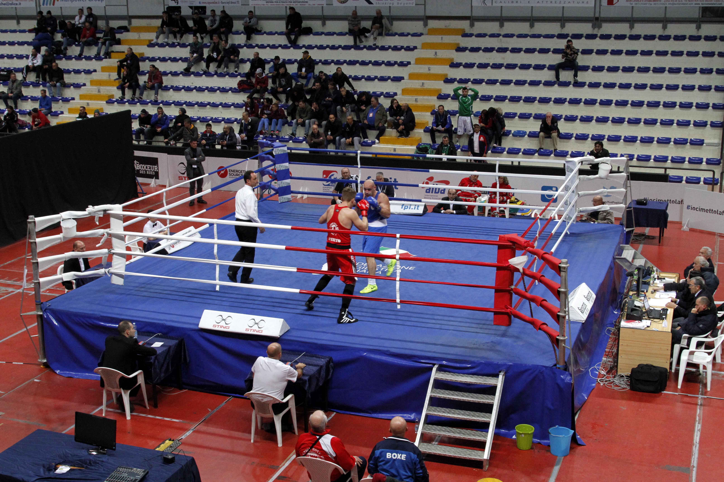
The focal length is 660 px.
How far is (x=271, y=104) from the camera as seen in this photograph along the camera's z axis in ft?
56.5

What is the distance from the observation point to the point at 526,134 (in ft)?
51.0

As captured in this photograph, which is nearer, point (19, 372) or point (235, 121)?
point (19, 372)

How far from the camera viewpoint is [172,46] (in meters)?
20.6

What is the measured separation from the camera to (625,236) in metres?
10.4

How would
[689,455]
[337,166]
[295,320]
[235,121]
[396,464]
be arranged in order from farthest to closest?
[235,121], [337,166], [295,320], [689,455], [396,464]

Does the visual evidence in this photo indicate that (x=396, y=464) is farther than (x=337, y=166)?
No

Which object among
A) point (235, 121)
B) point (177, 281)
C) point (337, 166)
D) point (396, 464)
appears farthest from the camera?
point (235, 121)

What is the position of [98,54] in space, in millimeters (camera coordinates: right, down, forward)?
(-8461, -5999, 21250)

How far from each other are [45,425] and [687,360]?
664 cm

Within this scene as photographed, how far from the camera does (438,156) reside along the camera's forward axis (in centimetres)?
1086

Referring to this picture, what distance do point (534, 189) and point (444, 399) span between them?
833cm

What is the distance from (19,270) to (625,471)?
972cm

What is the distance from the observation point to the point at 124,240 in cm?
756

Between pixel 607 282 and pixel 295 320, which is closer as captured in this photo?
pixel 295 320

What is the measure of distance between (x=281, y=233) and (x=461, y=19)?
451 inches

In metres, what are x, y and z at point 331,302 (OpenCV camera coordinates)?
(-0.34, 0.69, 7.37)

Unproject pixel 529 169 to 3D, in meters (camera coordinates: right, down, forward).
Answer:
(3.43, -1.46, 13.52)

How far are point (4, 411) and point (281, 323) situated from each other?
2954mm

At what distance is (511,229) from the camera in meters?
9.79

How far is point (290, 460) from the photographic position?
227 inches

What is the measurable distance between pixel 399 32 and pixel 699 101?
812cm

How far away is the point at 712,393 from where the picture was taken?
267 inches
